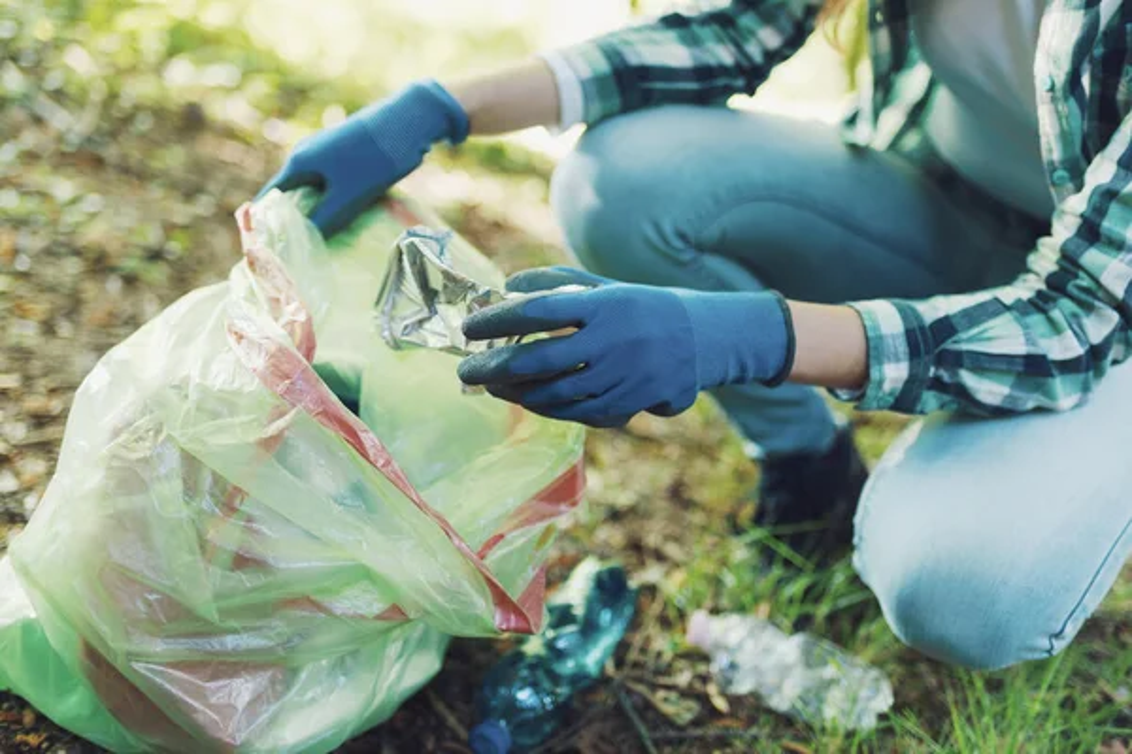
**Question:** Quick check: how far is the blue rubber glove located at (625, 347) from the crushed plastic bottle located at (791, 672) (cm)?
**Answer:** 40.6 centimeters

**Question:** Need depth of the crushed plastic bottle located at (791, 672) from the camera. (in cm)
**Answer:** 131.4 centimeters

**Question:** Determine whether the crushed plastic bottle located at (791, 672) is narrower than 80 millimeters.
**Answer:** yes

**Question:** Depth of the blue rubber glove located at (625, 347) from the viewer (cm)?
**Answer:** 102.6 centimeters

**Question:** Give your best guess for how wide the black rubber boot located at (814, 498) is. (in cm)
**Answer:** 8.8 centimeters

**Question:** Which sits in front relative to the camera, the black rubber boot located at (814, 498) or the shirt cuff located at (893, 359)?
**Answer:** the shirt cuff

